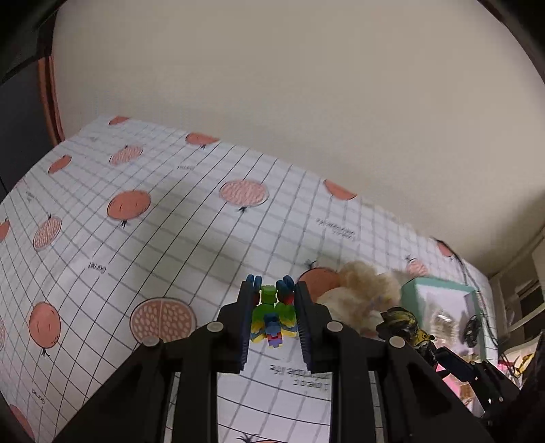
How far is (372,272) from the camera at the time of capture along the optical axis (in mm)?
196

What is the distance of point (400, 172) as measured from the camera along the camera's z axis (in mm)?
353

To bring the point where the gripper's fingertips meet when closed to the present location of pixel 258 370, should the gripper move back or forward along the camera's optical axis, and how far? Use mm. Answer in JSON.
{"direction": "forward", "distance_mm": 42}

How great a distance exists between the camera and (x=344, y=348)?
6.2cm

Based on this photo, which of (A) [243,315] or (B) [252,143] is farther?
(B) [252,143]

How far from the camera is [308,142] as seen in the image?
0.383m

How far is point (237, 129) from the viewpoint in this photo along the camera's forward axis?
1.332ft

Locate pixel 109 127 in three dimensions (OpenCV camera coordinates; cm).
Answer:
(-41.4, -27.3, 36.2)

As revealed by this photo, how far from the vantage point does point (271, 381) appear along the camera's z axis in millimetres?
168

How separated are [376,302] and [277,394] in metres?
0.132

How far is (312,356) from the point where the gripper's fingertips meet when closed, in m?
0.068

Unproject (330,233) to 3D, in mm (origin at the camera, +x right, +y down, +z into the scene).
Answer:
(86, -2, 299)

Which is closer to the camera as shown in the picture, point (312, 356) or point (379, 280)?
point (312, 356)

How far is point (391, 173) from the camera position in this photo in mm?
363

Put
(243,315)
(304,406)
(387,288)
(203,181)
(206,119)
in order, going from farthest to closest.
1. (206,119)
2. (203,181)
3. (387,288)
4. (304,406)
5. (243,315)

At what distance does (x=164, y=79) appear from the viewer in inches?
13.85

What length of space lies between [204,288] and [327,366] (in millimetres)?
175

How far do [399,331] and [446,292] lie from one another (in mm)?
268

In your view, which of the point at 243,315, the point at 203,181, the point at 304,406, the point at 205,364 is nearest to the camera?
the point at 205,364

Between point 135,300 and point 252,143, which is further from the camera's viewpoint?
point 252,143

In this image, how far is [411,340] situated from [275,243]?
193 mm

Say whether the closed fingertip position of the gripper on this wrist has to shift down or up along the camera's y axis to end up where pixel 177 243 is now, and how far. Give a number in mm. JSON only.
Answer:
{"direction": "up", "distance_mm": 25}

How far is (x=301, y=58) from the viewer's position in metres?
0.269

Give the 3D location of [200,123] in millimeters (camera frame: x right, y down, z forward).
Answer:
(-164, -256, 415)

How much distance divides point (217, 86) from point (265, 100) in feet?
0.369

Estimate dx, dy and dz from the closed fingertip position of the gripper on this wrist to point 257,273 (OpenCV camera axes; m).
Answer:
(-0.016, 0.009, 0.107)

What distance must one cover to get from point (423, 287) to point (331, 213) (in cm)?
19.7
